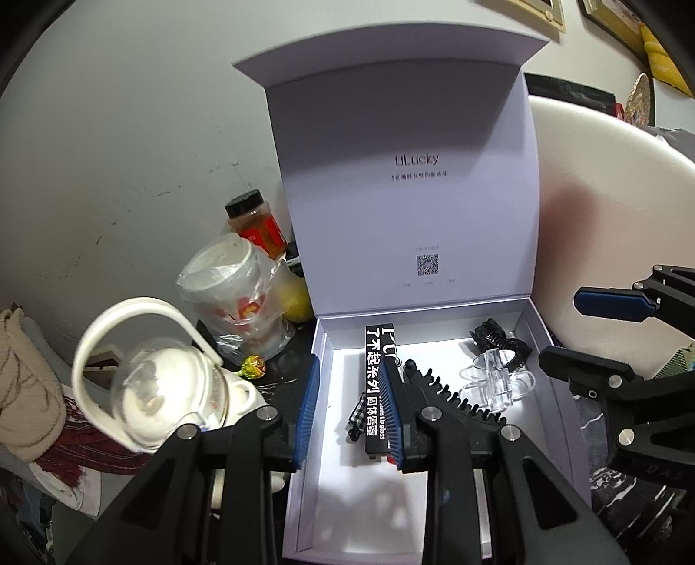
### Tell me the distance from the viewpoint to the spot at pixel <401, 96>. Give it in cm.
Around 16.2 cm

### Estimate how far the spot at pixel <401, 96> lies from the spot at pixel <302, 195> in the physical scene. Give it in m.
Around 0.117 m

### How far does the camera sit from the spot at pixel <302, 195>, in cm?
Around 21.1 cm

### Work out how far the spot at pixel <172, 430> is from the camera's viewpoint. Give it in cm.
Around 10.4 cm

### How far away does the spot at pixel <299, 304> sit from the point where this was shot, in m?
Around 0.313 m

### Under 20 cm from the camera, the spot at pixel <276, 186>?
Nope

